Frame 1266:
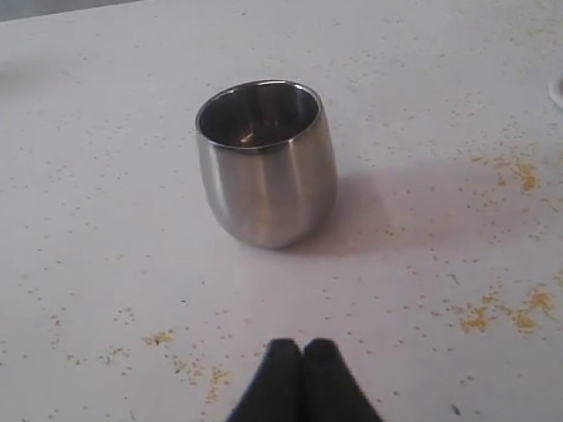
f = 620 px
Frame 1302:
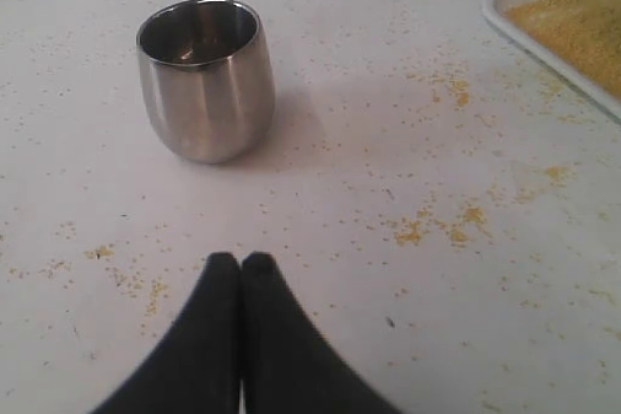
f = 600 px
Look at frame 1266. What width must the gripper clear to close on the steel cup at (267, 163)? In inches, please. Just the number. 2.8
